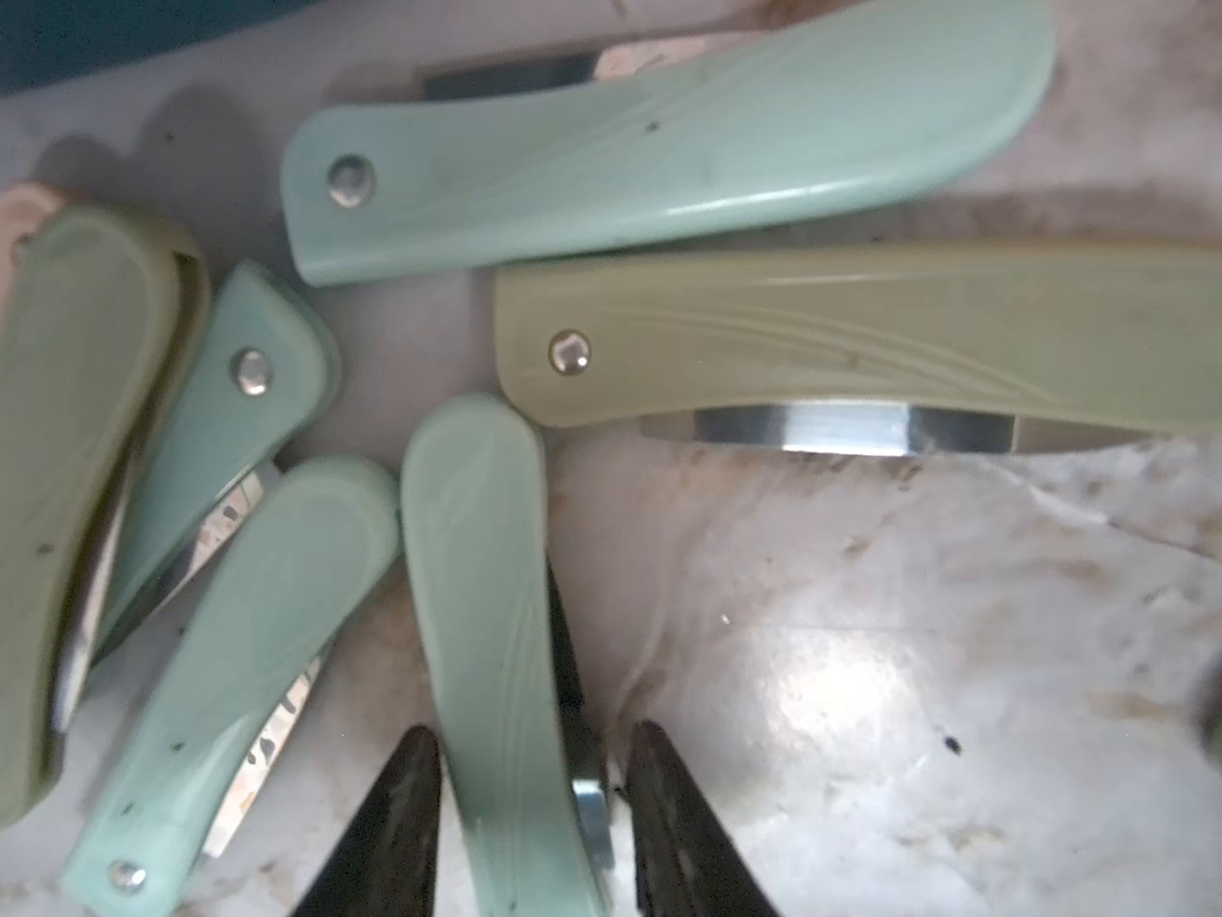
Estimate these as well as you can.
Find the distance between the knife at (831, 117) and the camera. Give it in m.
About 0.067 m.
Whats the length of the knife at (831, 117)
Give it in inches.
About 3.7 in.
